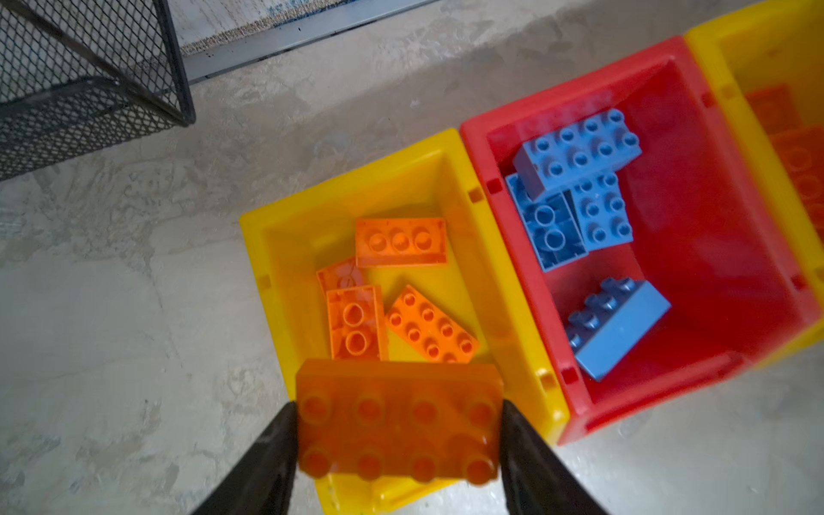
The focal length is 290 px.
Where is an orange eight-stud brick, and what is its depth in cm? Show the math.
Pixel: (401, 445)
Edges: (298, 417), (501, 424)
Apparent size = √((501 − 298)² + (424 − 417)²) = 203 px
Real size ≈ 5.9 cm
Distance = focal length × real size / apparent size = 290 × 5.9 / 203 = 8.4 cm
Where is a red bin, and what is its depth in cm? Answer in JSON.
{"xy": [633, 401], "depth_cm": 17.4}
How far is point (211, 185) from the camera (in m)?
0.232
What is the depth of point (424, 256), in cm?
20.3
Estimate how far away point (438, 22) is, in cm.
23.4
